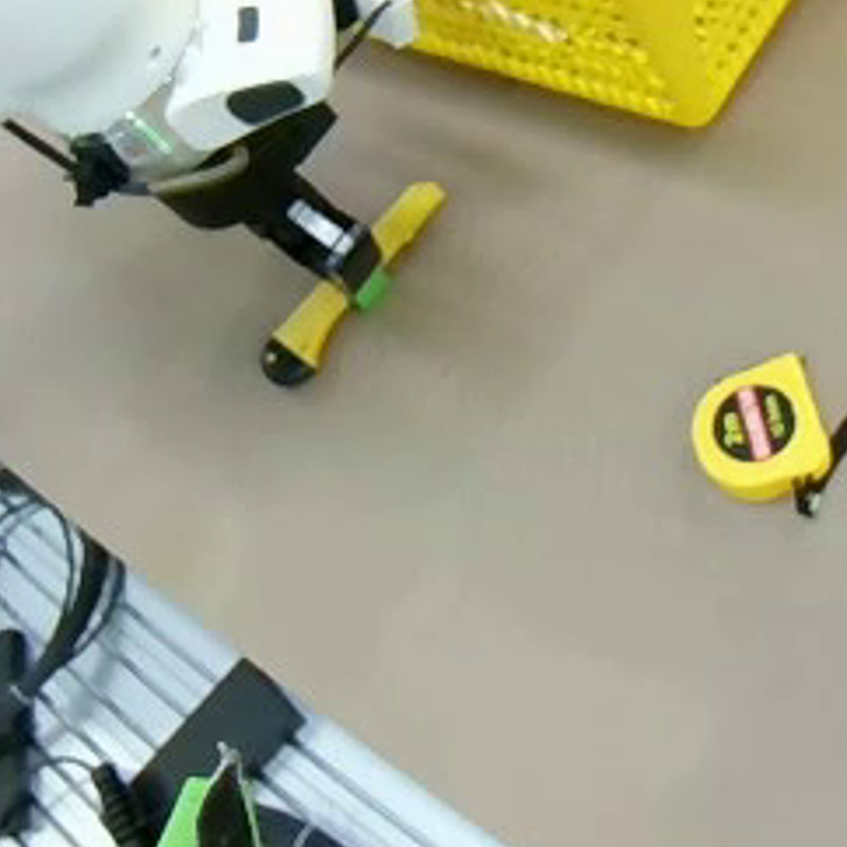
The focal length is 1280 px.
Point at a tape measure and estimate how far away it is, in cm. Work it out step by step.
Position in the image: (761, 446)
Edges: (733, 496), (805, 371)
Span in pixels = sqrt((805 - 733)^2 + (496 - 371)^2) = 144 px
True span: about 6.4 cm
Depth = focal length * true span / span in pixels = 1280 * 6.4 / 144 = 56.9 cm
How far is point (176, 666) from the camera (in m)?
0.722
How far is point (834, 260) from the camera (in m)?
0.629
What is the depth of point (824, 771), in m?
0.523
